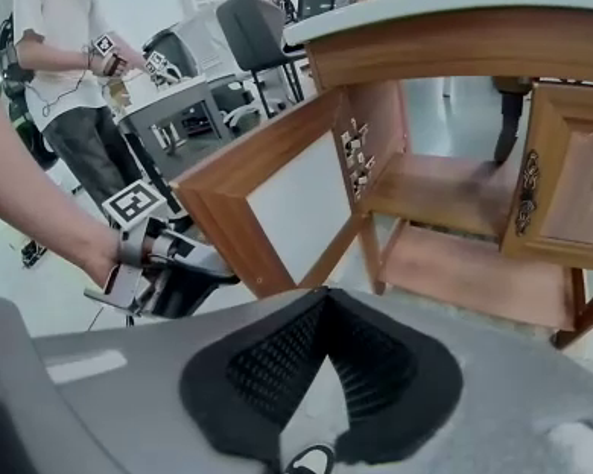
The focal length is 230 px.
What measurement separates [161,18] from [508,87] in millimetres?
3506

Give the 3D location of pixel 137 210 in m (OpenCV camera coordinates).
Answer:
(-0.204, -0.025, 0.271)

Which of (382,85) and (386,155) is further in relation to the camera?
(386,155)

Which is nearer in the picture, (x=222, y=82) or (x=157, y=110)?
(x=157, y=110)

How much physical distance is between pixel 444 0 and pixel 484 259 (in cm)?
65.3

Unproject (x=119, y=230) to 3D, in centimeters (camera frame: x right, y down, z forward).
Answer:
(-21.9, 0.1, 25.7)

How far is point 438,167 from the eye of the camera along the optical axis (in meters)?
0.450

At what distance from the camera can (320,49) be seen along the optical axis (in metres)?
0.243

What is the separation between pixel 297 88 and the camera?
128.2cm

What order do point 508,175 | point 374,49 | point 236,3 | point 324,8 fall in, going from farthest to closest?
point 324,8 > point 236,3 > point 508,175 > point 374,49

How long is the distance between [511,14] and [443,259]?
62.4 centimetres

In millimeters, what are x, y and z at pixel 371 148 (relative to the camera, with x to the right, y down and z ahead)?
(156, -182, 435)

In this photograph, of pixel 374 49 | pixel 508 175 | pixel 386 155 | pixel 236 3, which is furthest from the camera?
pixel 236 3

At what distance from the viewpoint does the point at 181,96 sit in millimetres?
840

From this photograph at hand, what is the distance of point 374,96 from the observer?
0.391 meters

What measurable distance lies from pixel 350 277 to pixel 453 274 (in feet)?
1.202

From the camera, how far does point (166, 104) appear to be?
2.671 ft

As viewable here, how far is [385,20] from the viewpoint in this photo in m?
0.160

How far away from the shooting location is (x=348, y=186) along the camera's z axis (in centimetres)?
40.4

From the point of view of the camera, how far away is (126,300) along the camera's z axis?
10.08 inches

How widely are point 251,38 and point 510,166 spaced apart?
1312 millimetres

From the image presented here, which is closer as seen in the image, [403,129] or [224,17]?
[403,129]

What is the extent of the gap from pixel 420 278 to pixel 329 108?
529 mm
